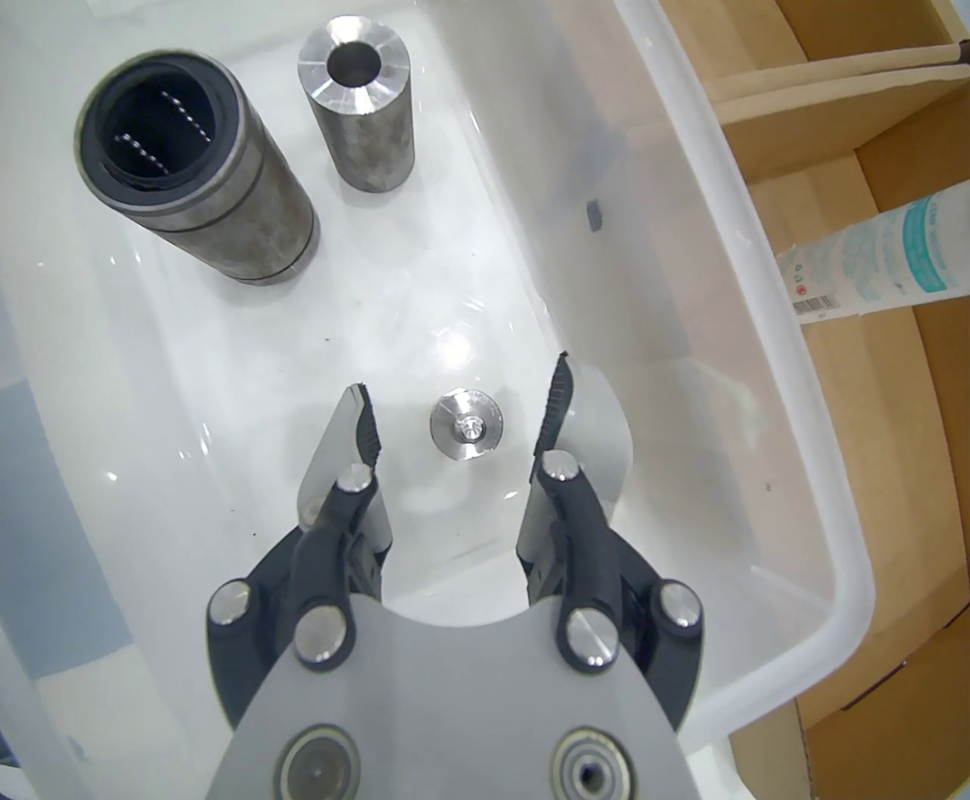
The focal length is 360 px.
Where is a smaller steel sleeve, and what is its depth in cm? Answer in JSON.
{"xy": [367, 114], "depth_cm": 12.0}
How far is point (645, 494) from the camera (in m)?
0.160
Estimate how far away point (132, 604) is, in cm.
15.3
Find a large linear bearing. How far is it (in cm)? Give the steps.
Pixel: (198, 162)
Edges: (126, 216), (266, 131)
Size in the image = √((266 − 126)² + (216 − 131)²) = 164 px
Physical size ≈ 4.7 cm
Distance from the camera = focal length × physical size ÷ size in the image = 360 × 4.7 ÷ 164 = 10.3 cm
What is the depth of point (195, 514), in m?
0.158
